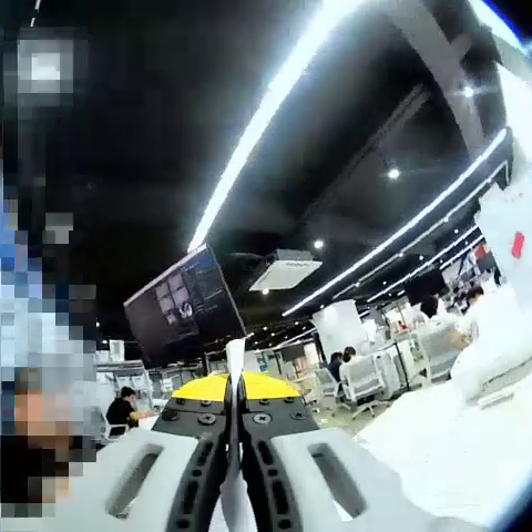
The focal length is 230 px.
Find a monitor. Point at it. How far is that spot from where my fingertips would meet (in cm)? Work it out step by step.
Where the fingertips would meet: at (253, 363), depth ≈ 12.8 cm
Monitor: at (182, 316), depth ≈ 86.4 cm
Ahead = object depth - fingertip depth = 86.4 - 12.8 = 73.6 cm
Right of the fingertips ≈ -21.0 cm
Down from the fingertips ≈ 12.7 cm
Distance = sqrt(ahead^2 + right^2 + down^2) = sqrt(73.6^2 + (-21.0)^2 + 12.7^2) = 77.6 cm
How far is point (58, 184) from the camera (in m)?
1.743
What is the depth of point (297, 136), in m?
1.973
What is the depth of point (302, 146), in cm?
208.1
